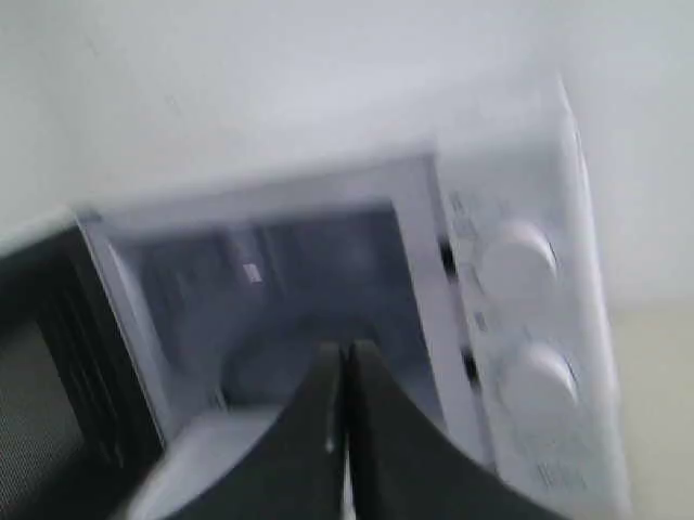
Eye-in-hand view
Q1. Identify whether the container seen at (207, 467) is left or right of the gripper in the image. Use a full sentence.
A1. Compared with the jaws, the container seen at (207, 467) is off to the left.

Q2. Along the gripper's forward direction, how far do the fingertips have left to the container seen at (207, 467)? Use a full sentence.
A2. The approach depth from the fingertips to the container seen at (207, 467) is about 256 mm.

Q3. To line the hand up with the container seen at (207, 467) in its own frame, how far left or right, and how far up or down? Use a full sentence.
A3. The sideways and vertical offset from the gripper's axis to the container seen at (207, 467) is 112 mm left and 267 mm down.

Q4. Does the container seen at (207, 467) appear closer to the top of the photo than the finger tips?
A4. No.

